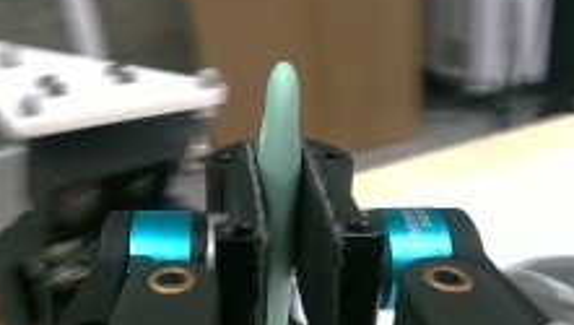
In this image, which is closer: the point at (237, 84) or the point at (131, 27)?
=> The point at (237, 84) is closer to the camera.
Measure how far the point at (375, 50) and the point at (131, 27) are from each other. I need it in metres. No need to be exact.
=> Approximately 1.1 meters.
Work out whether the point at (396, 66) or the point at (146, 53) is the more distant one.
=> I think the point at (146, 53).
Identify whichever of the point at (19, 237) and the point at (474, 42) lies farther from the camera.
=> The farther one is the point at (474, 42).
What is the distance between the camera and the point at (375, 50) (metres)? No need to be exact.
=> 2.0 meters, roughly.
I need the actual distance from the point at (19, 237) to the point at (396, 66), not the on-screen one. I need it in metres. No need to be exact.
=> ~2.0 meters
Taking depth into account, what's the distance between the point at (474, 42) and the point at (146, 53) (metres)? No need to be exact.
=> Looks like 1.3 meters.
